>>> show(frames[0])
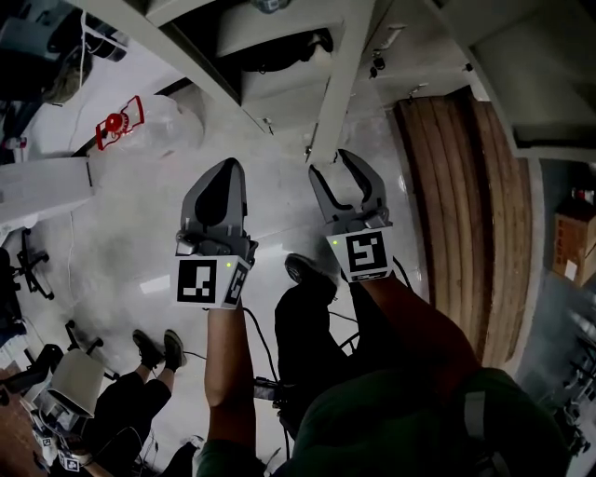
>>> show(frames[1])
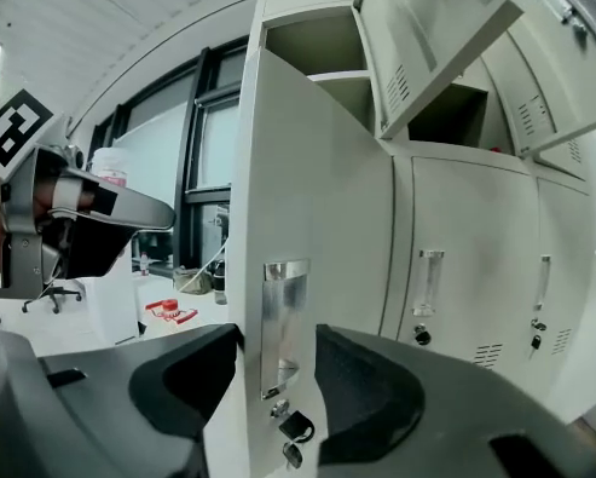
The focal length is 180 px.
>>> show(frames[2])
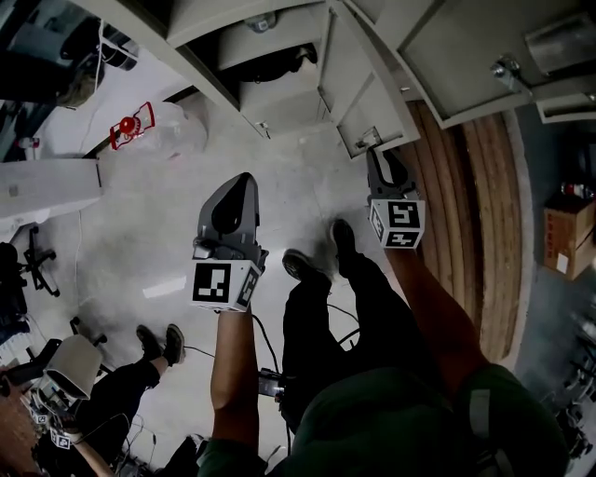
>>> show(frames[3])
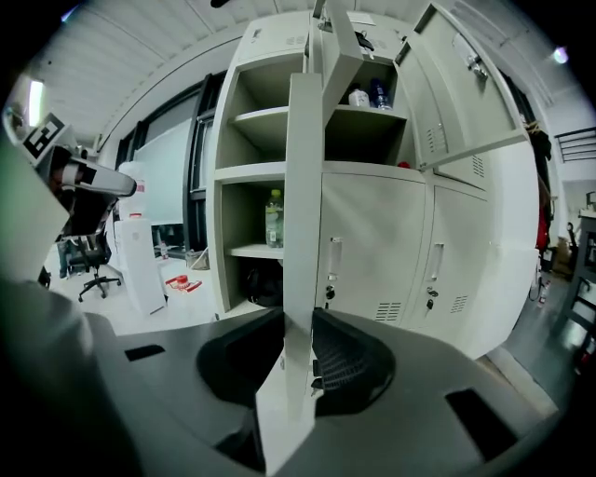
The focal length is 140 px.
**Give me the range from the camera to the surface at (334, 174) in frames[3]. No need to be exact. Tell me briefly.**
295 mm or so.

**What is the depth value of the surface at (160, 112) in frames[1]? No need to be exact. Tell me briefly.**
That's 1448 mm.

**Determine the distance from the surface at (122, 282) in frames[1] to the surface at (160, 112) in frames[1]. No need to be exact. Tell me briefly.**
Somewhere around 1837 mm.

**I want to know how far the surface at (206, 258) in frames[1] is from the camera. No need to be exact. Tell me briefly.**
1385 mm or so.

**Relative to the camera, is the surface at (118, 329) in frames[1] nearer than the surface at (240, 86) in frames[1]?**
yes

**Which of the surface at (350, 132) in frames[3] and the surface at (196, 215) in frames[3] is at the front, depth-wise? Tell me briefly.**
It's the surface at (350, 132) in frames[3].

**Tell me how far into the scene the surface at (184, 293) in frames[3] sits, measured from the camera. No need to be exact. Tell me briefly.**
About 583 mm.

